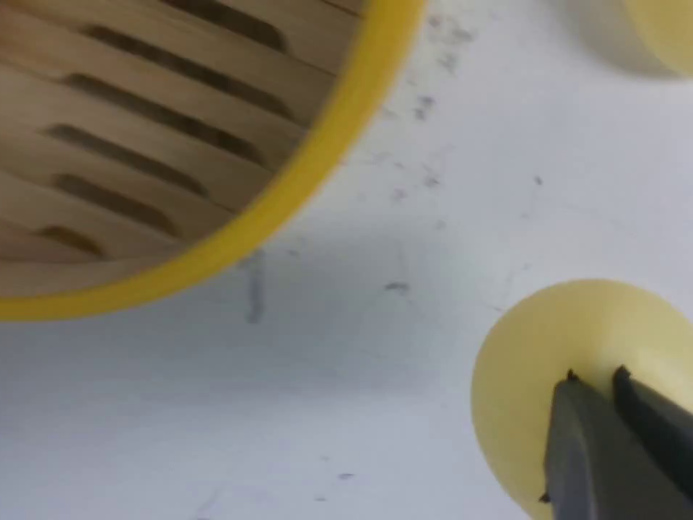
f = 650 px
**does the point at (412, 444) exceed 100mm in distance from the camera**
Yes.

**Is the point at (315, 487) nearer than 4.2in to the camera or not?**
No.

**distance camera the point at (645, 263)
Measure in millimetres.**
Roughly 185mm.

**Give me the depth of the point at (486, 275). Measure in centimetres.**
Roughly 19.2cm.

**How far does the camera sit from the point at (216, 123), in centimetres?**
Roughly 15.7cm.

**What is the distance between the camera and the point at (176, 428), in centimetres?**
Roughly 22.4cm.

